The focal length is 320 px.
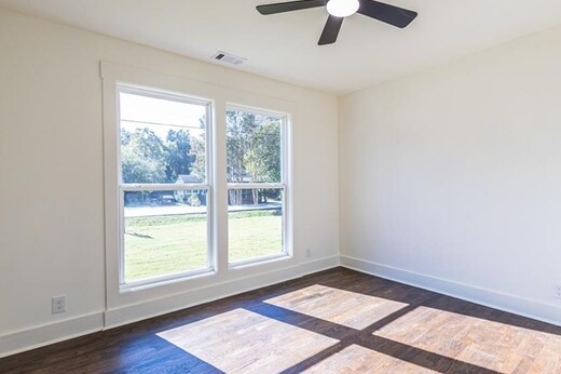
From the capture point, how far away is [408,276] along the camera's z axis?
3.89 metres

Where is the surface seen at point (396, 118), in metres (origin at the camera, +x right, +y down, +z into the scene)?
(1.47, -0.86, 4.03)

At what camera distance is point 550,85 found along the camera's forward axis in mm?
2740

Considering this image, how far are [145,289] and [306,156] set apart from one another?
100 inches

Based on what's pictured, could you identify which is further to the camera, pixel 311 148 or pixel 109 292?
pixel 311 148

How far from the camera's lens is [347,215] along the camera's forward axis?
15.4 ft

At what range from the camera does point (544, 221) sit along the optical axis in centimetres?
279

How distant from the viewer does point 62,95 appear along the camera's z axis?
2.71m

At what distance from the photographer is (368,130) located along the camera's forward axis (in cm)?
439

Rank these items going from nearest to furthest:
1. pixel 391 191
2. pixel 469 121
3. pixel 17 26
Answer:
pixel 17 26 < pixel 469 121 < pixel 391 191

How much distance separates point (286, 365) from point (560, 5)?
335 cm

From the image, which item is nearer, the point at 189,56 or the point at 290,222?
the point at 189,56

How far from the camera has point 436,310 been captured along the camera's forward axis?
307cm

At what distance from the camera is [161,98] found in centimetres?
333

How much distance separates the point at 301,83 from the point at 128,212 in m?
2.59

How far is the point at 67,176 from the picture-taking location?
8.96 ft

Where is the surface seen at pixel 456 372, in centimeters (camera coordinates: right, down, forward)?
(117, 122, 207)

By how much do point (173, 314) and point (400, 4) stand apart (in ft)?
10.9

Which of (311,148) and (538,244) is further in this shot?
(311,148)

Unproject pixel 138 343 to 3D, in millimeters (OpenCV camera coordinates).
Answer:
(-1123, 1241, 2599)

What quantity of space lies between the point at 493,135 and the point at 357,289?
2.19m

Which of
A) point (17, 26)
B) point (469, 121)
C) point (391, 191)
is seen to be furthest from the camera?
point (391, 191)

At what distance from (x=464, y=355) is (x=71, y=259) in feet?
10.4
